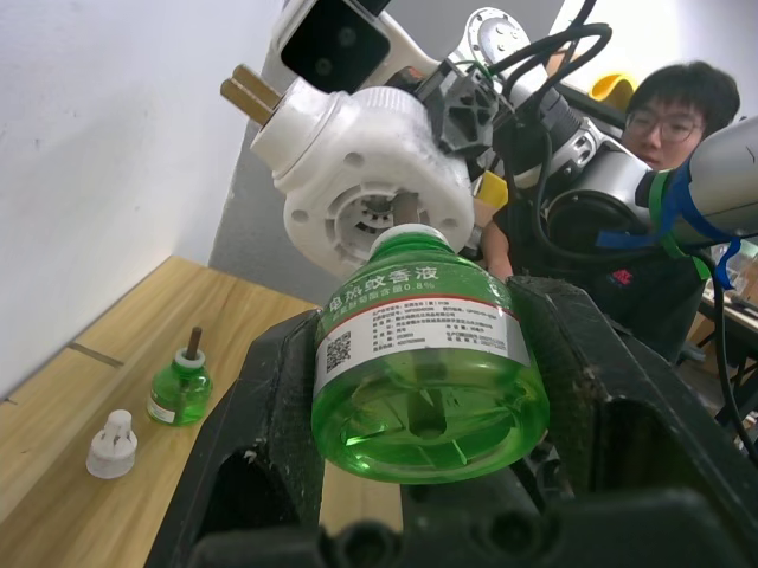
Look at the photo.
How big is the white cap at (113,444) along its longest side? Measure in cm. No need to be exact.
4 centimeters
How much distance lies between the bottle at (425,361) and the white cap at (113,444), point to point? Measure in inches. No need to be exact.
11 inches
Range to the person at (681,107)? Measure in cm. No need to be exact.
88 centimeters
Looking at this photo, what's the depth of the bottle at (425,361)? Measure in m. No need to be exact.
0.07 meters
